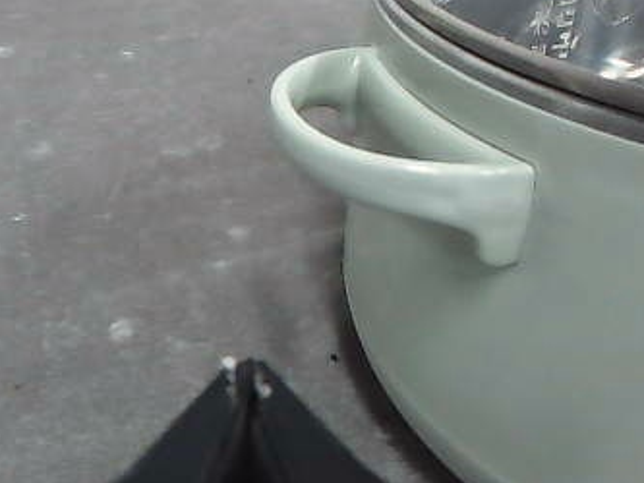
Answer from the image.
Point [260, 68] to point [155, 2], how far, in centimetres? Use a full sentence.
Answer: The 3D distance between point [260, 68] and point [155, 2] comes to 13.6 centimetres.
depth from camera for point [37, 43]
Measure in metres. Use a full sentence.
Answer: The camera is separated from point [37, 43] by 0.541 metres.
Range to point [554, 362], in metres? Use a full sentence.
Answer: Relative to the camera, point [554, 362] sits at a depth of 0.196 metres.
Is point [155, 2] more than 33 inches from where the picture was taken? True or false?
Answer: False.
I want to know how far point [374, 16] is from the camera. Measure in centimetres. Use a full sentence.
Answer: In this image, the depth of point [374, 16] is roughly 23.3 centimetres.
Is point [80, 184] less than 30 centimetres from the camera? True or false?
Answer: False.
